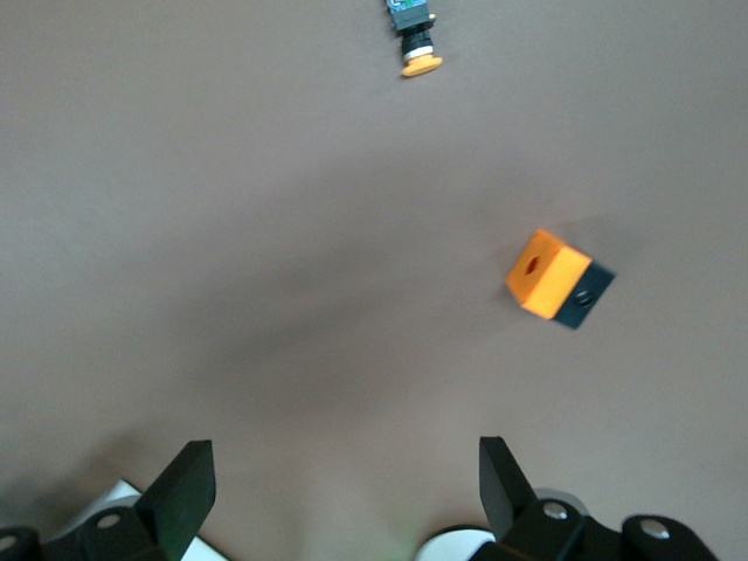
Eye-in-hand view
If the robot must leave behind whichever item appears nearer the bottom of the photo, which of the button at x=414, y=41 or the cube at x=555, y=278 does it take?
the button

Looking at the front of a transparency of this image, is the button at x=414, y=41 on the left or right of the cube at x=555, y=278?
left

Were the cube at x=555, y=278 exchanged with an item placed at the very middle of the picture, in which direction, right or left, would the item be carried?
right

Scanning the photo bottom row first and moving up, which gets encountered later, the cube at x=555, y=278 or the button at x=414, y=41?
the button

